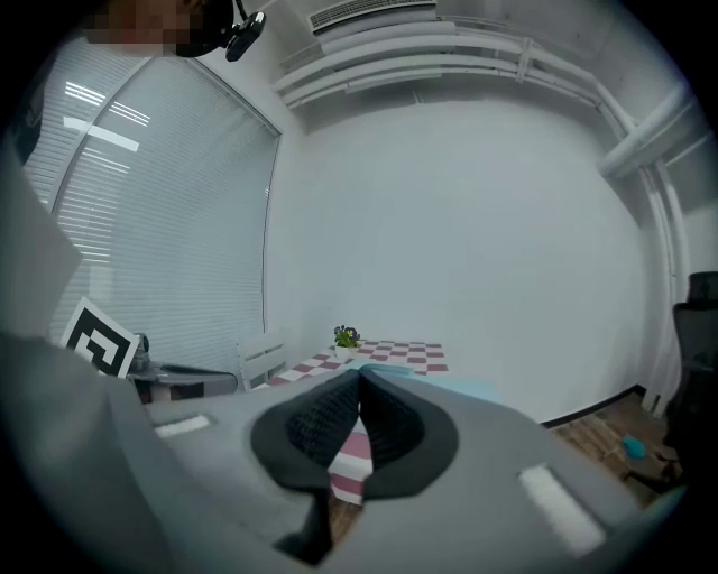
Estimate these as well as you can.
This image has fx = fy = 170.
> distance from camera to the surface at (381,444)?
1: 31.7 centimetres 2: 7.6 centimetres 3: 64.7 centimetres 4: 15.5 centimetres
2
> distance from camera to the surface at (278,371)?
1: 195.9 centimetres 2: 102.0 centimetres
2
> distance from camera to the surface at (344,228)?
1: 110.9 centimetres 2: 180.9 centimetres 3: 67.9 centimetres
1
